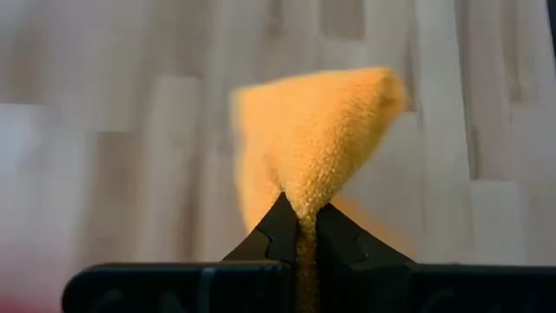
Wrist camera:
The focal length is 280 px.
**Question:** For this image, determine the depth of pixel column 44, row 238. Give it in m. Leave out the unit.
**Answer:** 0.203

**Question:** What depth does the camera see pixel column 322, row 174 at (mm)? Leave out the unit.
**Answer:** 87

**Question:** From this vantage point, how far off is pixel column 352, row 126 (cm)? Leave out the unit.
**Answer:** 9.2

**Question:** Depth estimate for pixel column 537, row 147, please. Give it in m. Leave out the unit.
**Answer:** 0.256

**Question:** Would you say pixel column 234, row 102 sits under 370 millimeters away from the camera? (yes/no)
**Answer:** Yes.

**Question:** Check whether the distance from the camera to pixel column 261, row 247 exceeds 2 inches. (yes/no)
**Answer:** Yes.

